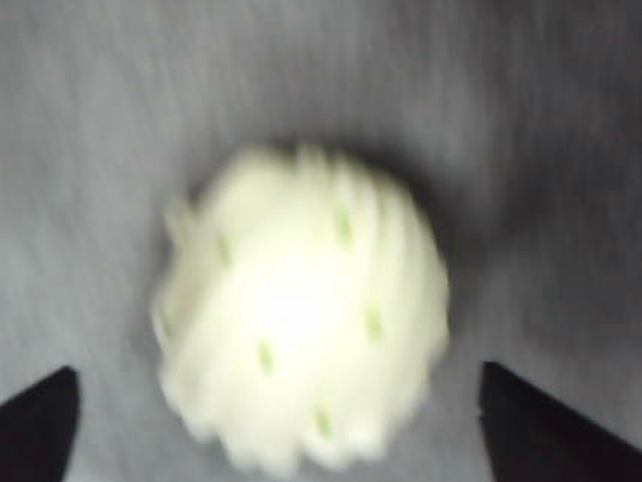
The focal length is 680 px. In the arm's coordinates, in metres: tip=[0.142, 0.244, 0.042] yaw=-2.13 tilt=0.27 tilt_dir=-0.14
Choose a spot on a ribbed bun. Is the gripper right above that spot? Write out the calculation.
Ribbed bun: pixel (302, 305)
Where the gripper would land: (281, 388)
Gap right in the picture ≈ 0.004 m
Gap up in the picture ≈ 0.017 m
Picture right, in the arm's axes = (cos(yaw), sin(yaw)) = (cos(-2.13), sin(-2.13)) = (-0.531, -0.848)
Picture up, in the arm's axes = (-sin(yaw), cos(yaw)) = (0.848, -0.531)
Move = gap right * picture right + gap up * picture up = 0.004 * (-0.531, -0.848) + 0.017 * (0.848, -0.531) = (0.012, -0.012) m
Goal = tip + move = (0.142, 0.244) + (0.012, -0.012) = (0.154, 0.232) m
Distance to move = sqrt(0.012^2 + (-0.012)^2) = 0.017 m
Lined up (within 0.02 m)? 0.017 < 0.02, so yes
